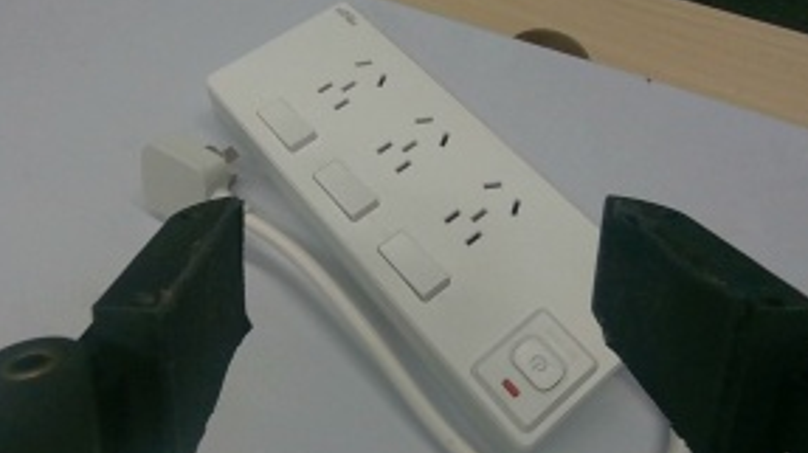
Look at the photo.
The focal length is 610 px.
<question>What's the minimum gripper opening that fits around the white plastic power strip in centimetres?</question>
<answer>8.6 centimetres</answer>
